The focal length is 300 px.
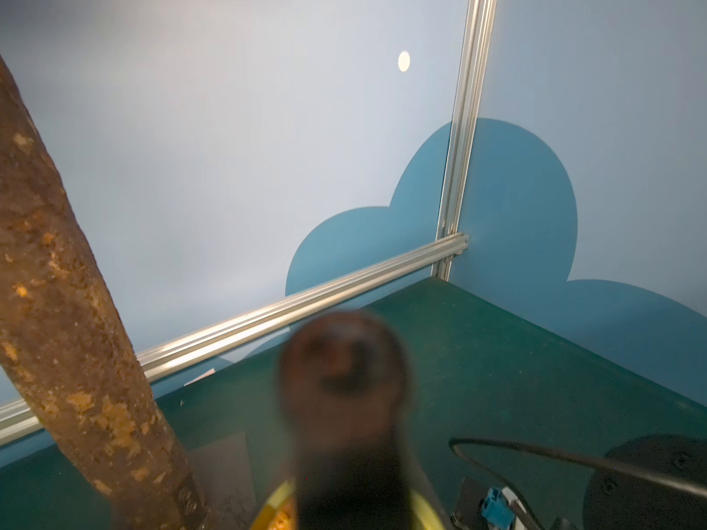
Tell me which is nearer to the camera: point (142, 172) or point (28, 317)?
point (28, 317)

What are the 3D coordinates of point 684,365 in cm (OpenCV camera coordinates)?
(48.6, 13.8, 44.1)

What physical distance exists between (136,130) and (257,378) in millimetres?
329

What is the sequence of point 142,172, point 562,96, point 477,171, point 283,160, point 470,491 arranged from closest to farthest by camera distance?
point 470,491
point 142,172
point 283,160
point 562,96
point 477,171

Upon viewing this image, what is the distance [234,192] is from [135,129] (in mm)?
121

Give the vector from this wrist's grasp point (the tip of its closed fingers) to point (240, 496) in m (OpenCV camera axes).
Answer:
(-0.025, -0.004, -0.022)

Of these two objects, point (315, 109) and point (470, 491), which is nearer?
point (470, 491)

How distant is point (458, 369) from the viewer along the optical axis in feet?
1.49

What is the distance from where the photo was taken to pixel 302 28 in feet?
1.31

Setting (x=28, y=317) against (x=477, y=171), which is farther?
(x=477, y=171)

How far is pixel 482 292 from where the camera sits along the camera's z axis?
677 millimetres

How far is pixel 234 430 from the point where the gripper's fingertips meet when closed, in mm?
337

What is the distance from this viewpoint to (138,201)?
1.136ft

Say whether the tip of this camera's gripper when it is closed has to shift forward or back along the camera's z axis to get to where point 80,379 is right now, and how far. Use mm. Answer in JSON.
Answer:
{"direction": "forward", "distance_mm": 65}

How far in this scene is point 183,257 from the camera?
397mm

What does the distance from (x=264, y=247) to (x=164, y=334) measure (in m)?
0.18

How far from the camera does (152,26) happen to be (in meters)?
0.31

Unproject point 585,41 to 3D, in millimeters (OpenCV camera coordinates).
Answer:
(330, -298, 460)

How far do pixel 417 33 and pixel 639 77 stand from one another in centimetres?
30.7

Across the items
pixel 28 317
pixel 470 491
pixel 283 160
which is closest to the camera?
pixel 28 317

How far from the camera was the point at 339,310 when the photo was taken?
0.57 m

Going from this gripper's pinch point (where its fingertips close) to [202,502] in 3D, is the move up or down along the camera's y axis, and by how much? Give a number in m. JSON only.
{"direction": "down", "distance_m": 0.155}

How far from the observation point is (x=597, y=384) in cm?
43.5

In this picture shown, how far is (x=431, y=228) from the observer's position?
690 millimetres

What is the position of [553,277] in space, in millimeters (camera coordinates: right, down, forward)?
(366, 23, 555)

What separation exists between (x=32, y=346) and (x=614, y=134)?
25.76 inches

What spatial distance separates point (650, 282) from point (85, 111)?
74.2 cm
